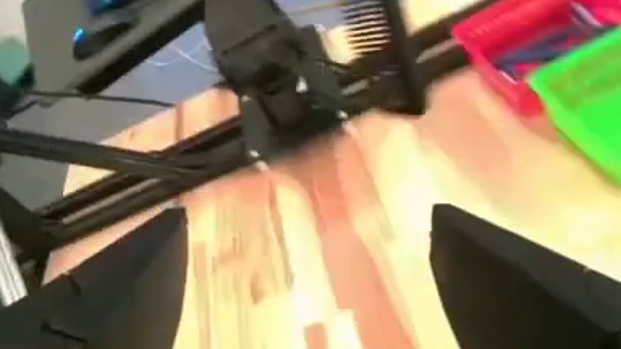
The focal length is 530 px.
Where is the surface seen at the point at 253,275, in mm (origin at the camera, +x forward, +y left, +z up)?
(509, 56, -96)

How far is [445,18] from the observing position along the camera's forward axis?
610 mm

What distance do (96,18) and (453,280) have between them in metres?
0.922

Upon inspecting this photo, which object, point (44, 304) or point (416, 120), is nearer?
point (44, 304)

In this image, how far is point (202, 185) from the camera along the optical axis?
2.039 ft

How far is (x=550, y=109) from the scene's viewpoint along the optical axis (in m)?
0.450

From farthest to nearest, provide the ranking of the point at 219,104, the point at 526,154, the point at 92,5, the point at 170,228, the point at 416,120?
1. the point at 92,5
2. the point at 219,104
3. the point at 416,120
4. the point at 526,154
5. the point at 170,228

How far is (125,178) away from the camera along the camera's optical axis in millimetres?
656

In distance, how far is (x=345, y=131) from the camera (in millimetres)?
586

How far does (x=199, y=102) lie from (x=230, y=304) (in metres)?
0.340

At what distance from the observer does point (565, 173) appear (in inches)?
17.77

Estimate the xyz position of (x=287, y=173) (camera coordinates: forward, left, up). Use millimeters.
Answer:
(580, 27, 2)

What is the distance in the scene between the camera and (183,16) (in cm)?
84.2

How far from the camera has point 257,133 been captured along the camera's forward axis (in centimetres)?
59.3

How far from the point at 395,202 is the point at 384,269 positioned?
6.9 cm

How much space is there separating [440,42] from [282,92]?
7.57 inches

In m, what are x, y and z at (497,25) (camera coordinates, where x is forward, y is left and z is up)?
(0.536, -0.188, 0.152)

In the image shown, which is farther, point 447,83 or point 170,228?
point 447,83

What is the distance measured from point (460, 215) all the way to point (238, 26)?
17.14 inches

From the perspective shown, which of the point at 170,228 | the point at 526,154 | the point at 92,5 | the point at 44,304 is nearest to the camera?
the point at 44,304

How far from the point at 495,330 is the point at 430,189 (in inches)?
16.36

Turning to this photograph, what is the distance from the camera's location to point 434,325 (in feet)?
1.357

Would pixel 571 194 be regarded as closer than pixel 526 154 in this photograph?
Yes
